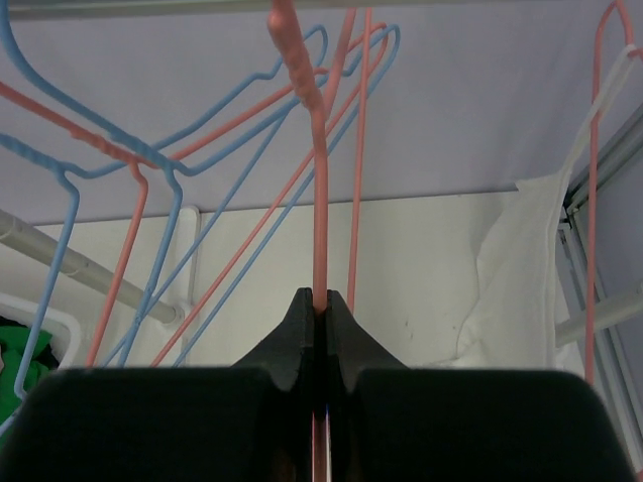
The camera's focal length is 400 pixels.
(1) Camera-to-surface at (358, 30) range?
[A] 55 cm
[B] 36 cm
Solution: [B]
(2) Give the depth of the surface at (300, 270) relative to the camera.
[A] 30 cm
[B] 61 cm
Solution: [B]
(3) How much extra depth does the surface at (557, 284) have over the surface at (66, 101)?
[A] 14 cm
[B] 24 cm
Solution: [A]
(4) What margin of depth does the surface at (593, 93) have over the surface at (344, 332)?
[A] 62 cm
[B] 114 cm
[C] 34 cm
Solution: [C]
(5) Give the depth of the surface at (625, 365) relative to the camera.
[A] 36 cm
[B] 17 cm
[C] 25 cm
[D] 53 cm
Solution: [D]
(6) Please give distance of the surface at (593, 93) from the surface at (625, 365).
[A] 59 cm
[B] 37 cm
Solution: [B]
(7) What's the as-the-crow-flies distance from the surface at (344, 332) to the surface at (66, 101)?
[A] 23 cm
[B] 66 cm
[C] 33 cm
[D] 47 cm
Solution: [D]
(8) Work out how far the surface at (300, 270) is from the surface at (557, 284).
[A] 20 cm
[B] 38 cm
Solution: [B]
